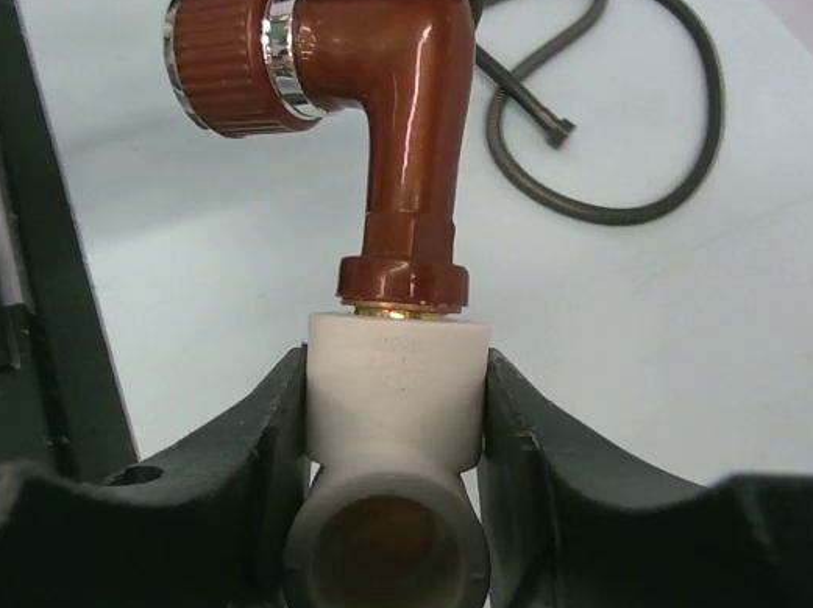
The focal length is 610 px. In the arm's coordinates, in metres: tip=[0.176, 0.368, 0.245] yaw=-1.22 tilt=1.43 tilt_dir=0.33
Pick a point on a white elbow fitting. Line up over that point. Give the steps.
White elbow fitting: at (386, 554)
Where the gripper would land: (396, 361)
Gap right in the picture ≈ -0.004 m
Gap up in the picture ≈ -0.046 m
Picture right, in the arm's axes = (cos(yaw), sin(yaw)) = (cos(-1.22), sin(-1.22)) = (0.344, -0.939)
Picture up, in the arm's axes = (-sin(yaw), cos(yaw)) = (0.939, 0.344)
Move = gap right · picture right + gap up · picture up = -0.004 · (0.344, -0.939) + (-0.046) · (0.939, 0.344) = (-0.045, -0.012) m
New position = tip + move = (0.176, 0.368) + (-0.045, -0.012) = (0.131, 0.356) m
Distance to move = √((-0.045)² + (-0.012)²) = 0.047 m
Lined up before moving (within 0.02 m)? 0.047 ≥ 0.02, so no
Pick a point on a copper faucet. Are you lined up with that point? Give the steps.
Copper faucet: at (272, 50)
Where the gripper would land: (396, 361)
Gap right in the picture ≈ -0.033 m
Gap up in the picture ≈ 0.048 m
Picture right, in the arm's axes = (cos(yaw), sin(yaw)) = (cos(-1.22), sin(-1.22)) = (0.344, -0.939)
Picture up, in the arm's axes = (-sin(yaw), cos(yaw)) = (0.939, 0.344)
Move = gap right · picture right + gap up · picture up = -0.033 · (0.344, -0.939) + 0.048 · (0.939, 0.344) = (0.034, 0.047) m
New position = tip + move = (0.176, 0.368) + (0.034, 0.047) = (0.210, 0.415) m
Distance to move = √(0.034² + 0.047²) = 0.058 m
Lined up (within 0.02 m)? 0.058 ≥ 0.02, so no
